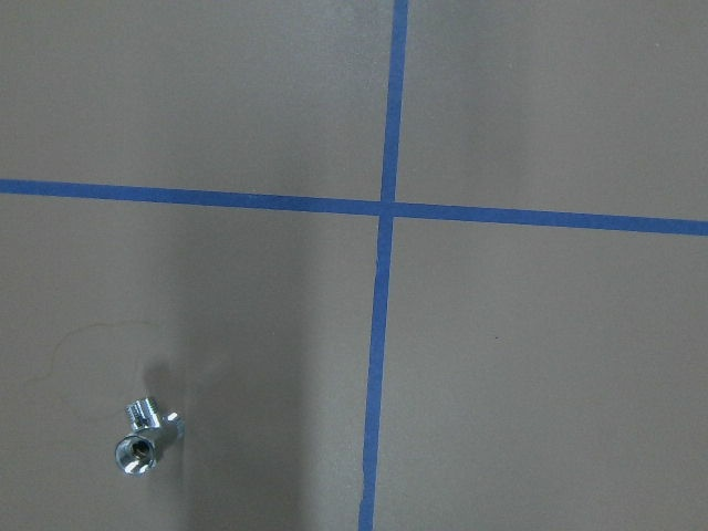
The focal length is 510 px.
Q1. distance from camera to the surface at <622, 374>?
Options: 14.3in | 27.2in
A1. 14.3in

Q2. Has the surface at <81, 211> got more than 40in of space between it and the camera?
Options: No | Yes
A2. No

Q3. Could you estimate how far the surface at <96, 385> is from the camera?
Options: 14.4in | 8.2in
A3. 14.4in

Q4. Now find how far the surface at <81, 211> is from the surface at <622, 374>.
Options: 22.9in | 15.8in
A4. 15.8in

